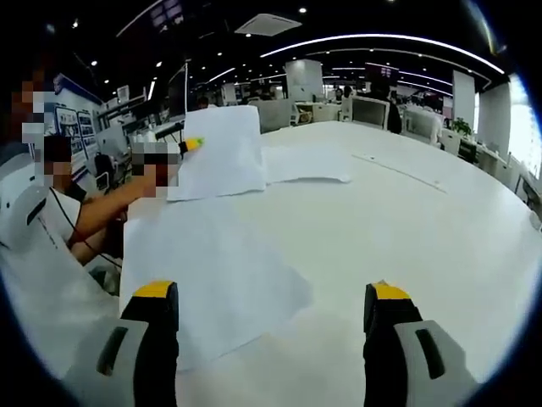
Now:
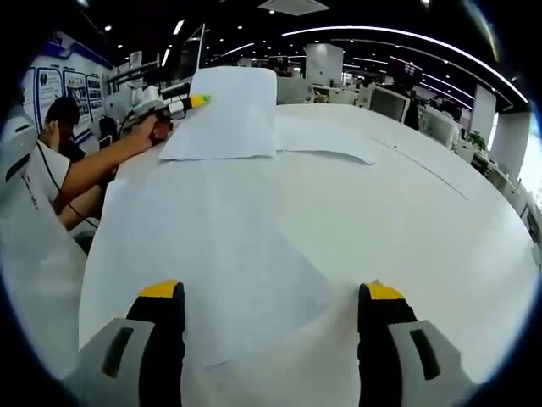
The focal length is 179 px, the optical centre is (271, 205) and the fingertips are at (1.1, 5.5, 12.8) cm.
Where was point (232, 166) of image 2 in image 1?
[230, 201]
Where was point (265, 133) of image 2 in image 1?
[254, 169]
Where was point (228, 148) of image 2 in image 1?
[224, 186]
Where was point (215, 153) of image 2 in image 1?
[214, 191]
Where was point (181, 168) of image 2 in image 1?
[187, 207]
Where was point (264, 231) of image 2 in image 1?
[261, 251]
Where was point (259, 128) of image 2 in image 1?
[249, 165]
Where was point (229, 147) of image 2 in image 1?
[224, 184]
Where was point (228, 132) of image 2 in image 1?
[223, 171]
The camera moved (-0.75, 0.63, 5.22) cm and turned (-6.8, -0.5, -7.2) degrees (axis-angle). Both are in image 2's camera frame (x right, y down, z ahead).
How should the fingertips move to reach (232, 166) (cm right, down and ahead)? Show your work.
Same point in image 1: (230, 201)
Lens distortion: small
Without the rotation = (230, 201) rotated by (6.8, 0.5, 7.2) degrees = (233, 175)
Parallax in y = 175 − 166 = 9 px, too small to triangulate
Depth by eye ≈ 24.9 cm
Right of the camera ≈ -5.6 cm
Down from the camera ≈ -5.6 cm
From the fingertips = (right, down, depth) − fingertips = (-5.6, -5.6, 24.9) − (1.1, 5.5, 12.8) = (-6.7, -11.1, 12.1) cm
Would closing now pinch that exact spot? no
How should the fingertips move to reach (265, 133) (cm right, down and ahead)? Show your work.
Same point in image 1: (254, 169)
Lens distortion: too large to triangulate
Depth by eye ≈ 30.0 cm
Right of the camera ≈ -1.0 cm
Down from the camera ≈ -12.9 cm
From the fingertips = (right, down, depth) − fingertips = (-1.0, -12.9, 30.0) − (1.1, 5.5, 12.8) = (-2.1, -18.4, 17.2) cm
Would closing now pinch that exact spot? no
